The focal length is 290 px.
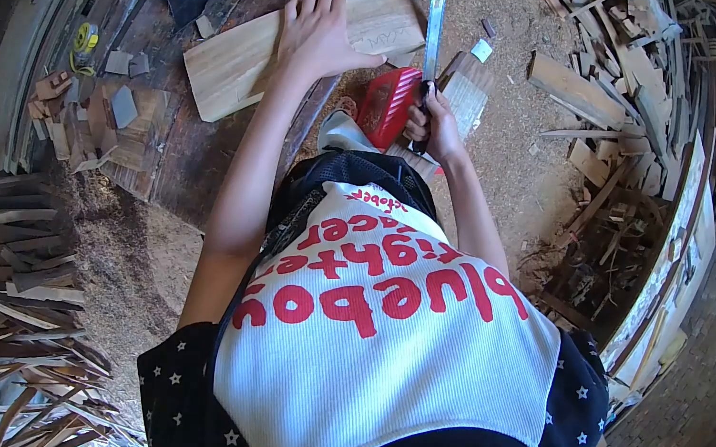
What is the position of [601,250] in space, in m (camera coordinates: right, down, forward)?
(1.591, 0.192, 1.414)

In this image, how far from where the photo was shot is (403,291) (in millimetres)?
187

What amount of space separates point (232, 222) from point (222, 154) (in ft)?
0.432

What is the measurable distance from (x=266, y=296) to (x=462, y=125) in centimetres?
69.0

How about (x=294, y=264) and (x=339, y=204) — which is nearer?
(x=294, y=264)

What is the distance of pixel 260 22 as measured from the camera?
27.7cm

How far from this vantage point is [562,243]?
4.782 ft

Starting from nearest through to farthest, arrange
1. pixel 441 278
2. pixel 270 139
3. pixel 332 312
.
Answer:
pixel 332 312
pixel 441 278
pixel 270 139

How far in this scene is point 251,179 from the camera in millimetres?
277

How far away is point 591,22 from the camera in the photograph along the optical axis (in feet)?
3.450

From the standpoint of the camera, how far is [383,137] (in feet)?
2.615

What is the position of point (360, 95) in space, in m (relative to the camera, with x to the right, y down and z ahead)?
(0.009, -0.565, 1.205)

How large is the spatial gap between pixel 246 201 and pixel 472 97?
2.158 feet

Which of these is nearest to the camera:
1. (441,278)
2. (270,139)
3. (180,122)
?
(441,278)

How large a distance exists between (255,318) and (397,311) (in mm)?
88

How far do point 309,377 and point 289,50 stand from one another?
1.000 feet

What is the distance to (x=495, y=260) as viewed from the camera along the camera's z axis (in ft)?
1.219

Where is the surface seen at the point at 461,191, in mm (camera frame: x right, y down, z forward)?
(142, -44, 384)

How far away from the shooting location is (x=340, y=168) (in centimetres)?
37.3

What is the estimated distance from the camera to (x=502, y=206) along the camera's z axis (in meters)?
1.374

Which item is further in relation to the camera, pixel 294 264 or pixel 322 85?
pixel 322 85

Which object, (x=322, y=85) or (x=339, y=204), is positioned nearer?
(x=339, y=204)

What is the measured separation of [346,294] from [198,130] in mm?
311
